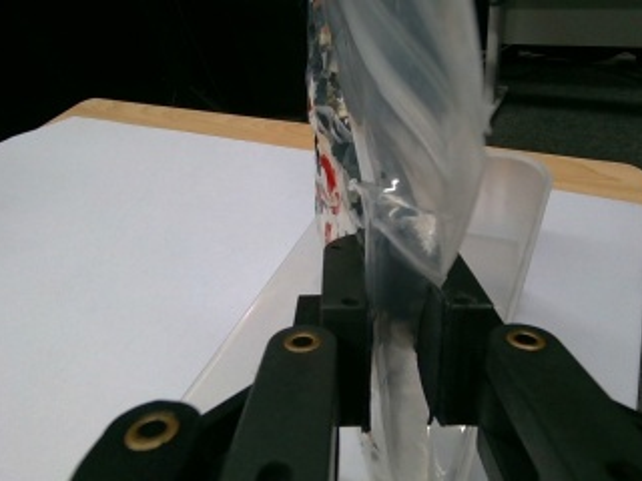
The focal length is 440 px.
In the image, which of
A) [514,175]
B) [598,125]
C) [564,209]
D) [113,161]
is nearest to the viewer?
[514,175]

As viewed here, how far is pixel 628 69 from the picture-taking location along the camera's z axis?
1670 mm

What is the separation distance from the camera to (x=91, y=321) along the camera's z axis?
1.141ft

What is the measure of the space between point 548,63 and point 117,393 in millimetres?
2075

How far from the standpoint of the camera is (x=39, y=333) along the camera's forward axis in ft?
1.148

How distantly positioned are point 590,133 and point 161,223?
151.9cm

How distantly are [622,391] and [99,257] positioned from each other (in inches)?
16.11

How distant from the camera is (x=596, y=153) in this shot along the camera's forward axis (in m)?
1.356

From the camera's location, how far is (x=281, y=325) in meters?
0.306

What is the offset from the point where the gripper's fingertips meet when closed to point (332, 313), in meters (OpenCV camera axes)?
(-0.014, 0.007, -0.033)

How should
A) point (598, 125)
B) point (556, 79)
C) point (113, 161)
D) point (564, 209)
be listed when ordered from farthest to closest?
point (556, 79) > point (598, 125) > point (113, 161) > point (564, 209)

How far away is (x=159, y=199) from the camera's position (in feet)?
1.472

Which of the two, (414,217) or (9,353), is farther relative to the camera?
(9,353)

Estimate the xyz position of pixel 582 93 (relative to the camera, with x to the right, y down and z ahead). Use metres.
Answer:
(1.007, -0.568, 1.606)

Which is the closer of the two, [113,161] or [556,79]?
[113,161]

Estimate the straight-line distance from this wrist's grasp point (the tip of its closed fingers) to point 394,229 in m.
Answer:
0.028

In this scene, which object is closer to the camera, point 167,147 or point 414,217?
point 414,217

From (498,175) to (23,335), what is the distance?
1.208 ft

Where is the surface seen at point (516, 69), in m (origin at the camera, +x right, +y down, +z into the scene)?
(0.847, -0.743, 1.827)

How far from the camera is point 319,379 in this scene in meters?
0.062

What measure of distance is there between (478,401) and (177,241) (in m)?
0.356

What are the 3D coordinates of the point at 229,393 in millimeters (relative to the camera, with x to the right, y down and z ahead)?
(-57, 96, 277)

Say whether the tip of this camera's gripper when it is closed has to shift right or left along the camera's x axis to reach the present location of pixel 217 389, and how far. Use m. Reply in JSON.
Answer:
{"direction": "left", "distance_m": 0.081}

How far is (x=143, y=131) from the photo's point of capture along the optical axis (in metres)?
0.563

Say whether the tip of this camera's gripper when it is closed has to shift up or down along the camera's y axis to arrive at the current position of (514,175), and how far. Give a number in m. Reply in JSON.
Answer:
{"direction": "up", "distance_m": 0.045}

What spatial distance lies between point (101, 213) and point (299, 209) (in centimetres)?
21.0

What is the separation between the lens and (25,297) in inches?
15.05
